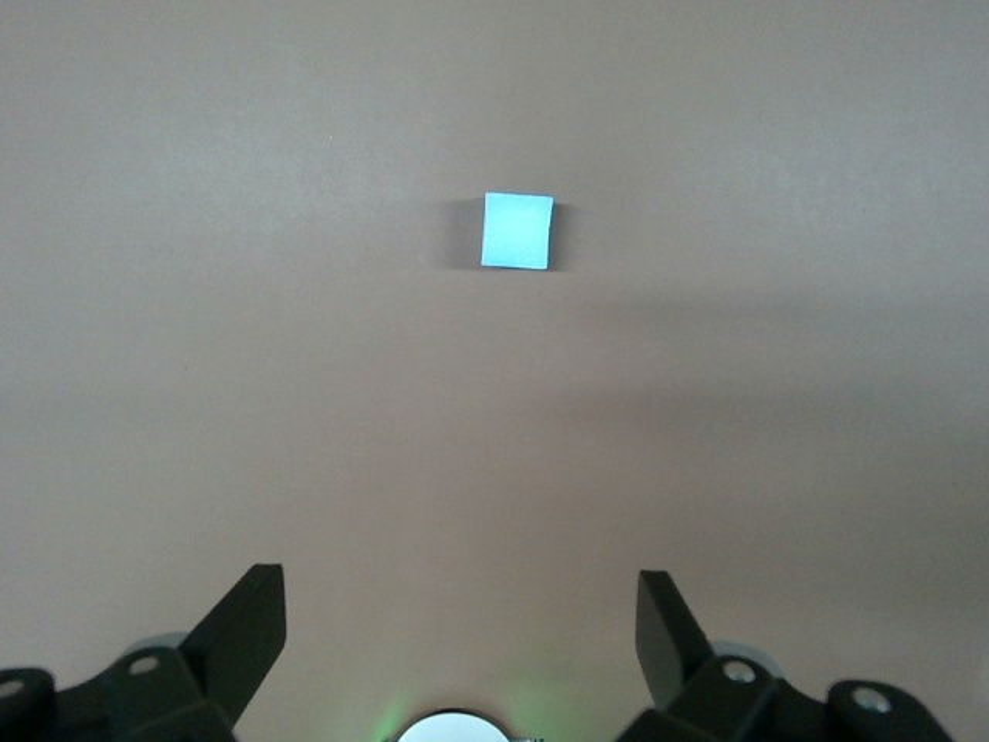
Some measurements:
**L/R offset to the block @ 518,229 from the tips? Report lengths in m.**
0.026m to the right

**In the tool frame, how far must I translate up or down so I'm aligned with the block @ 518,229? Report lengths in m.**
0.158m up

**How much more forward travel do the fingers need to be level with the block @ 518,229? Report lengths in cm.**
Around 36.6cm

